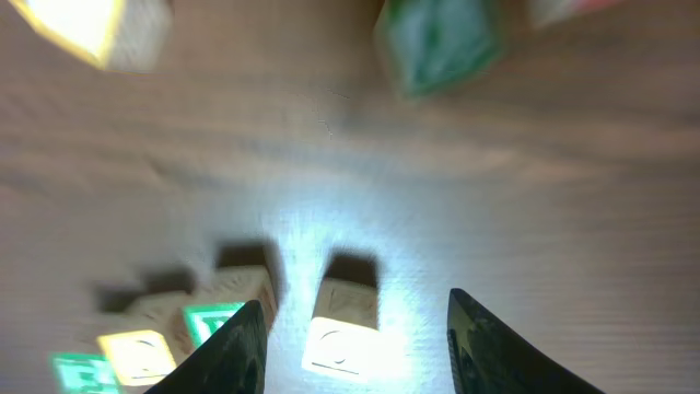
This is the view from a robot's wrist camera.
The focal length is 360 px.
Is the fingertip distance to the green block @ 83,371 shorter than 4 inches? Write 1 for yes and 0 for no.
0

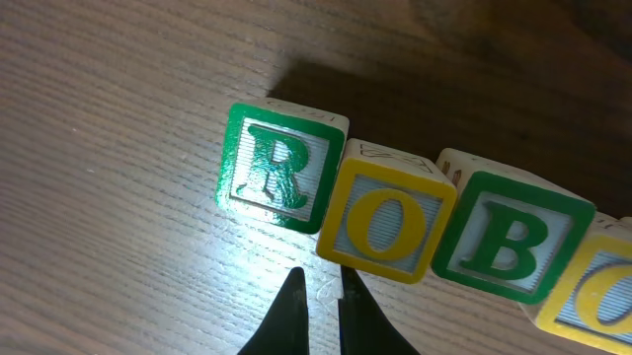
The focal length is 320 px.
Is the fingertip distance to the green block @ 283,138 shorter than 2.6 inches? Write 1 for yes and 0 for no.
1

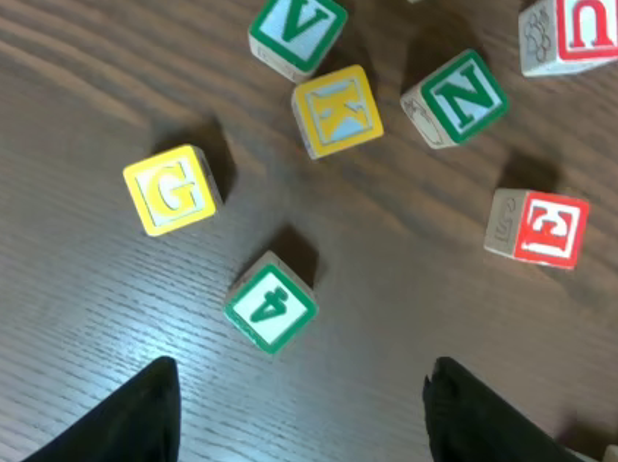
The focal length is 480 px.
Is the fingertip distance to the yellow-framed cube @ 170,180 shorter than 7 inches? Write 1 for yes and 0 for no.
1

